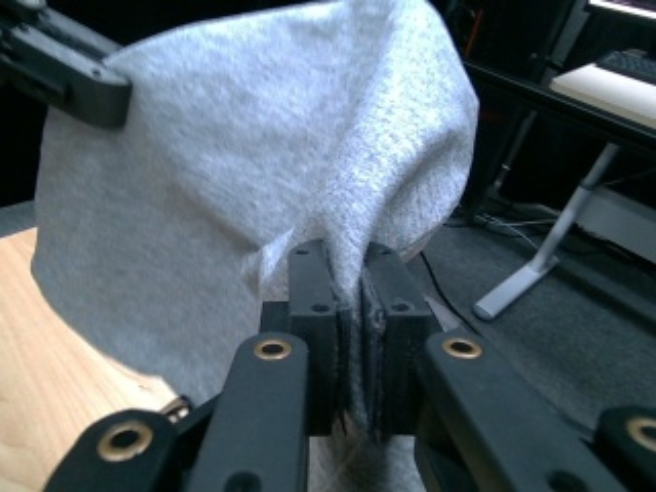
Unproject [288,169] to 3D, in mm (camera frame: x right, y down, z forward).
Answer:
(-15, -28, 163)

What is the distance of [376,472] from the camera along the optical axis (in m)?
0.086

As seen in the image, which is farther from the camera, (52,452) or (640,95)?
(640,95)

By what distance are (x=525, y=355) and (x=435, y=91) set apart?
1415 millimetres

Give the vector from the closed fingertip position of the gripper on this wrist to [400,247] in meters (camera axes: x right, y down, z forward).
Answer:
(0.018, -0.006, 0.010)

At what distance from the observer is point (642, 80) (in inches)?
42.60

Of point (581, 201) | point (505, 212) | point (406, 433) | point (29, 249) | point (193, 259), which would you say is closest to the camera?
point (406, 433)

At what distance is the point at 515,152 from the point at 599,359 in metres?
0.905

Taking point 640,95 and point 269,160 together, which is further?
point 640,95

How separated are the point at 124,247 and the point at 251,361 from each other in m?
0.152

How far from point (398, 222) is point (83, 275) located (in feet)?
0.509

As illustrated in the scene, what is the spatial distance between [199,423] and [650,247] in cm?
168.7

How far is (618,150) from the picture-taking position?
4.366ft

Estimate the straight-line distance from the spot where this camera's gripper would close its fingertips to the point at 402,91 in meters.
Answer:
0.054

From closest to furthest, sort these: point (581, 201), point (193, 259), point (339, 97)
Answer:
1. point (339, 97)
2. point (193, 259)
3. point (581, 201)

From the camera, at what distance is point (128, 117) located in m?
0.165

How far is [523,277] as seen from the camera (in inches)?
62.72

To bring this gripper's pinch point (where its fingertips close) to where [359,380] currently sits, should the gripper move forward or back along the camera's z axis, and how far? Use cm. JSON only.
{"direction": "back", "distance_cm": 2.4}

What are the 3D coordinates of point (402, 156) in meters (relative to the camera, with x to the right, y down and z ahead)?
(0.018, -0.022, 0.111)

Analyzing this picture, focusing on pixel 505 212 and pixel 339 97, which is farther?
pixel 505 212

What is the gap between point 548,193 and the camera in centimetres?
193.5

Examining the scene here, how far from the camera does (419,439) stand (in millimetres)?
80

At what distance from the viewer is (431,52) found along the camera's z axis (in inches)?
5.51

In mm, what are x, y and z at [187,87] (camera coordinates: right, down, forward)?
(-51, -58, 159)

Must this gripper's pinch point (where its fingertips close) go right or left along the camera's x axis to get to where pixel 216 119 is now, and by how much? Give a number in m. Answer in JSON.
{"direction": "left", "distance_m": 0.043}

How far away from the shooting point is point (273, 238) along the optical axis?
0.161 metres

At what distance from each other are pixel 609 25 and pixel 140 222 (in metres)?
1.637
